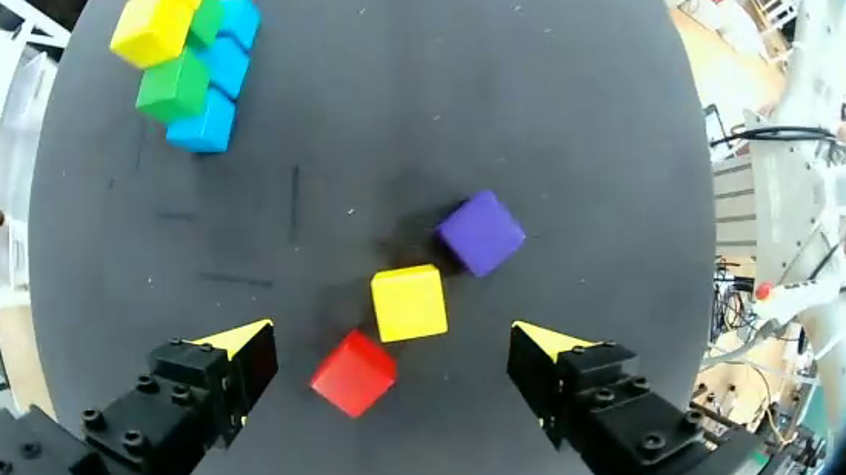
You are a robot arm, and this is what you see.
Can you estimate how wide the yellow cube at <408, 294> actually is? Report lengths in cm. Leave out the unit.
3.1
need distance the red cube at <356, 374> to the purple cube at <483, 232>
Report lengths in cm. Leave out the unit.
9.0
